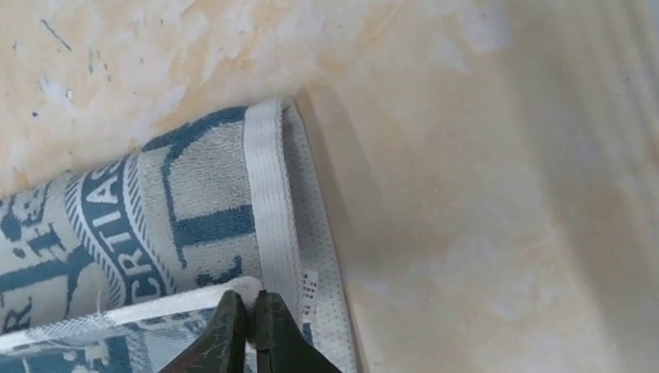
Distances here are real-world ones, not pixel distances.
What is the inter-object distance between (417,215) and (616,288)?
0.059m

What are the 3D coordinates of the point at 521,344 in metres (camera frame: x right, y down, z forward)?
(0.058, 0.048, 0.169)

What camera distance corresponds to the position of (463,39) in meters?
0.173

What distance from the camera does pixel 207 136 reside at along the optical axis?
0.644ft

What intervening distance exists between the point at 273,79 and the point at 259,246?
0.198 ft

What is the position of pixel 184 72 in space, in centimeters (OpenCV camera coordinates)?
(-5.7, -4.4, 21.5)

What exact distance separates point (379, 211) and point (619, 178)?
0.226ft

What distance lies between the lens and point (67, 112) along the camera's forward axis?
24.2 centimetres

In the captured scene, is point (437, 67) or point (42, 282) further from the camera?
point (42, 282)

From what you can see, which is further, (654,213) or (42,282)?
(42,282)

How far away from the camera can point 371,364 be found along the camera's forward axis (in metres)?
0.189

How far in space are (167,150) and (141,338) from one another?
0.081 metres

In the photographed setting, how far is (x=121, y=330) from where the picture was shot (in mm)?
211

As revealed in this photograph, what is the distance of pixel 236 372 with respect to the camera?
3.38 inches

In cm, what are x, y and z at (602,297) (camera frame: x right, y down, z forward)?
(7.7, 3.2, 16.0)

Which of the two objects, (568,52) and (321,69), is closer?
(568,52)

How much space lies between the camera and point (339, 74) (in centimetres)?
18.9

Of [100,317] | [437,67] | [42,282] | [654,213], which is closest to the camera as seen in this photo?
[654,213]

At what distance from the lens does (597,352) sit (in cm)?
16.1

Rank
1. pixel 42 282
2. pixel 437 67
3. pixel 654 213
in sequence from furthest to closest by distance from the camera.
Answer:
pixel 42 282 → pixel 437 67 → pixel 654 213

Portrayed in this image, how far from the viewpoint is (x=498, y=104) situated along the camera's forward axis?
170mm

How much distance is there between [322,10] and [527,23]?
2.57 inches
